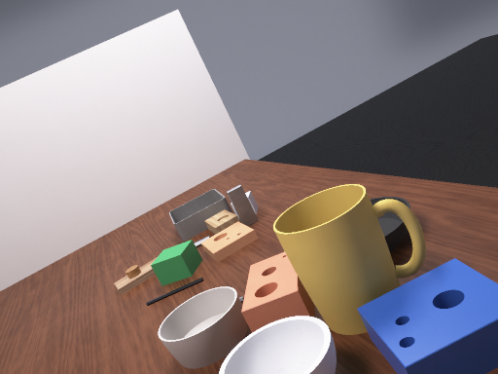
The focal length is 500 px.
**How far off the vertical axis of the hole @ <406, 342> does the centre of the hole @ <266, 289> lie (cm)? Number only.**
15.5

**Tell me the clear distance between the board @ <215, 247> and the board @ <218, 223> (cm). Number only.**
2.2

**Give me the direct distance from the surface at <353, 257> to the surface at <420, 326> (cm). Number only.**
6.9

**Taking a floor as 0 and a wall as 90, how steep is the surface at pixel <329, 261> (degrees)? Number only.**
88

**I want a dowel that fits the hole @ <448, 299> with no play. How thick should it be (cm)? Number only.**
2.1

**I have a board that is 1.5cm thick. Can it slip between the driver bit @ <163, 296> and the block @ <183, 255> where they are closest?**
yes

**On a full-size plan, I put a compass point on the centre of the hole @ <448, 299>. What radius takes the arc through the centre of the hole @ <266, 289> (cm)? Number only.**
16.1

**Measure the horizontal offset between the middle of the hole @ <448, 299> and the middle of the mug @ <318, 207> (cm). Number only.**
9.4

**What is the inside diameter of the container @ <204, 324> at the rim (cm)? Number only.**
7.9

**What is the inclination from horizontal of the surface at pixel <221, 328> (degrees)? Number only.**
84

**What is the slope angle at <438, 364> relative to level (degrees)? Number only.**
90

